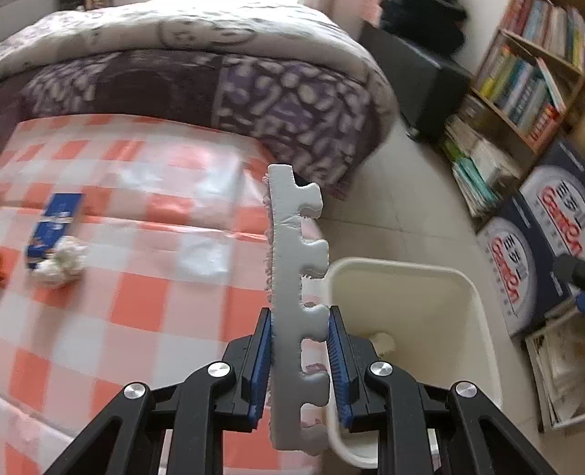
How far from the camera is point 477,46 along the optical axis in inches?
41.70

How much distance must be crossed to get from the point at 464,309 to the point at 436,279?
0.067 m

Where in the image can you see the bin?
(469, 284)

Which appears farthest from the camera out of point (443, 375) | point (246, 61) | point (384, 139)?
point (384, 139)

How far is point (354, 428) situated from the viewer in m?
0.062

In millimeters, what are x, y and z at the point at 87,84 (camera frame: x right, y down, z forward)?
(-421, -319, 394)

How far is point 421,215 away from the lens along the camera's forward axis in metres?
0.838

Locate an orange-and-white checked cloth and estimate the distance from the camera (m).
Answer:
(142, 302), 0.243 m

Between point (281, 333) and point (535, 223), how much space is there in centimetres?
82.8

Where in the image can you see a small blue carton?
(54,227)

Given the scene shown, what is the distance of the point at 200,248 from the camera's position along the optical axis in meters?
0.293

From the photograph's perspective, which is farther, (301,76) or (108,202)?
(301,76)

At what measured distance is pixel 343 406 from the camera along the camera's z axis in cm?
6.9

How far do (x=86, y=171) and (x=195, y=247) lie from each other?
0.230 meters

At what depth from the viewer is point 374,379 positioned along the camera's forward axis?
0.070 meters

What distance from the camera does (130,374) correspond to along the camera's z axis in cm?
19.8

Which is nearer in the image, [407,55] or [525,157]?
[525,157]

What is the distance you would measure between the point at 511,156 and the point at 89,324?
133.8 cm

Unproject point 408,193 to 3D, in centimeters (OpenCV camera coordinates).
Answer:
(39.6, -15.3, 89.5)

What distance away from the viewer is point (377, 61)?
1.518 meters

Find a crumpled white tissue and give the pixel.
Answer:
(58, 264)
